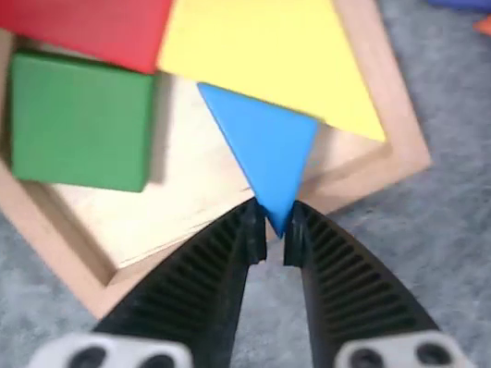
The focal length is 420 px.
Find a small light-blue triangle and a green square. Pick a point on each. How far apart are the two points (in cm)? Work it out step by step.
Small light-blue triangle: pixel (268, 147), depth: about 12.8 cm
Green square: pixel (83, 118), depth: about 12.6 cm
Gap in the image plane: about 5.6 cm
Depth gap = 12.8 - 12.6 = 0.2 cm
Total distance = sqrt(gap in the image plane^2 + depth gap^2) = sqrt(5.6^2 + 0.2^2) = 5.6 cm
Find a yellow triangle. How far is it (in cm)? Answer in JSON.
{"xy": [268, 27], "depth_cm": 12.4}
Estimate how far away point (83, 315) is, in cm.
15.4
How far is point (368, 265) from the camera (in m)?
0.099
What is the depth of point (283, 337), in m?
0.168
